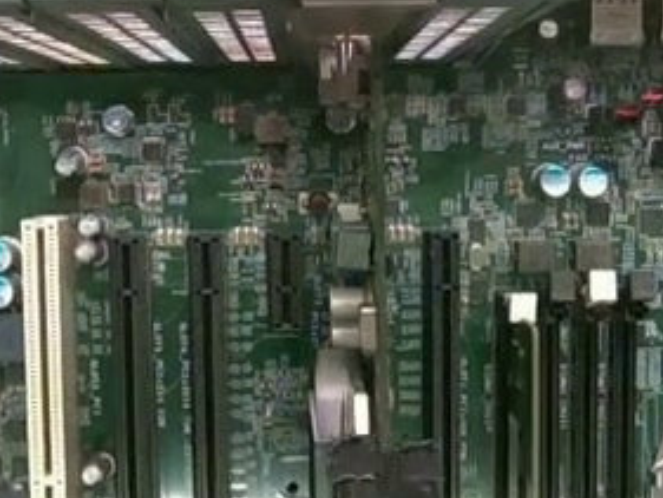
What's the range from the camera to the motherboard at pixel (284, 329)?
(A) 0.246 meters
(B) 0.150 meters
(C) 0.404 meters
(A) 0.246 meters
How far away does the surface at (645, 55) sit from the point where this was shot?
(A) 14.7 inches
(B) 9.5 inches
(B) 9.5 inches
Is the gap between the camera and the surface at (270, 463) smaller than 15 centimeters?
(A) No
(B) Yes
(A) No
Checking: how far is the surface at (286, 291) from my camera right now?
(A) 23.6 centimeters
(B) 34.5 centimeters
(A) 23.6 centimeters
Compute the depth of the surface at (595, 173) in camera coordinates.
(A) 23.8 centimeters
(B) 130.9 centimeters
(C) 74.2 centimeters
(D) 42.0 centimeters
(A) 23.8 centimeters
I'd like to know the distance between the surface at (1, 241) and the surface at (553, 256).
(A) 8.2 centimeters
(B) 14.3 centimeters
(B) 14.3 centimeters
